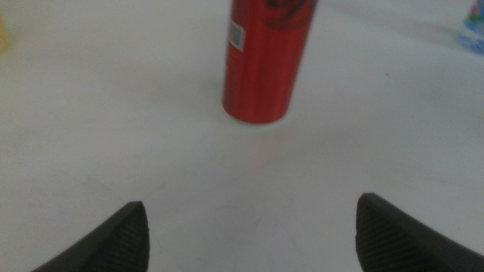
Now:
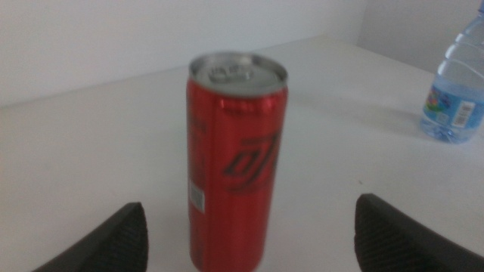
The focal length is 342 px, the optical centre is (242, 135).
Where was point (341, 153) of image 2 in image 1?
[373, 52]
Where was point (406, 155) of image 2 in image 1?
[437, 60]
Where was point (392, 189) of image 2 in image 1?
[419, 84]
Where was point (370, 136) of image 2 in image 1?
[404, 42]
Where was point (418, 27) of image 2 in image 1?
out of view
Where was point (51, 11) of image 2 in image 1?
out of view
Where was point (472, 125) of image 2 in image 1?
out of view
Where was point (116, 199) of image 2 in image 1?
[157, 62]
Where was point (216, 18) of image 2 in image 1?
out of view
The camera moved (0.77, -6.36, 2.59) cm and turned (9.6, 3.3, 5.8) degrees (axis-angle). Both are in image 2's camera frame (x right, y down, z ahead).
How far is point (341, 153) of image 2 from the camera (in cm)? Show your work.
Match in image 1: (373, 52)
Lens distortion: small
With the camera's turn undone = (373, 52) rotated by (-9.6, -3.3, -5.8) degrees = (342, 101)
Disparity in y = 101 − 153 = -52 px
Pixels from centre = 101 − 135 = -34 px
Depth = (focal length × move down − pixels from centre × move ahead) ÷ disparity = (342 × (-6.36) − (-34) × 2.59) ÷ (-52) = (-2175.12 − (-88.06)) ÷ (-52) = -2087.06 ÷ (-52) = 40.1 cm
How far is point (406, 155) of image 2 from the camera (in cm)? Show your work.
Match in image 1: (437, 60)
Lens distortion: small
With the camera's turn undone = (437, 60) rotated by (-9.6, -3.3, -5.8) degrees = (402, 103)
Disparity in y = 103 − 155 = -52 px
Pixels from centre = 103 − 135 = -32 px
Depth = (focal length × move down − pixels from centre × move ahead) ÷ disparity = (342 × (-6.36) − (-32) × 2.59) ÷ (-52) = (-2175.12 − (-82.88)) ÷ (-52) = -2092.24 ÷ (-52) = 40.2 cm
